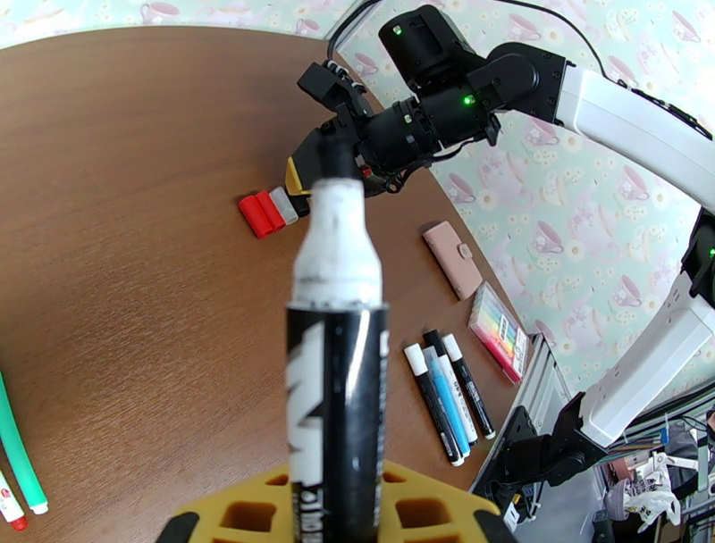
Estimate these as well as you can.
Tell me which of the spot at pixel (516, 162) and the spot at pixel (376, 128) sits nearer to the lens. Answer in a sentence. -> Between the spot at pixel (516, 162) and the spot at pixel (376, 128), the one more in the foreground is the spot at pixel (376, 128).
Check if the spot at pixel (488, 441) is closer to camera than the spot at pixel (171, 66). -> no
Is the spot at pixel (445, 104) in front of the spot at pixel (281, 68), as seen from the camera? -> yes
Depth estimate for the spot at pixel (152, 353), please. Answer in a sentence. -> The image puts the spot at pixel (152, 353) at a depth of 234 mm.
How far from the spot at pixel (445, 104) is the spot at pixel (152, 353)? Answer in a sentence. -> The distance of the spot at pixel (152, 353) from the spot at pixel (445, 104) is about 292 mm.
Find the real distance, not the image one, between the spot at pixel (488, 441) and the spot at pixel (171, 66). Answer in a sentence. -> The Euclidean distance from the spot at pixel (488, 441) to the spot at pixel (171, 66) measures 594 mm.
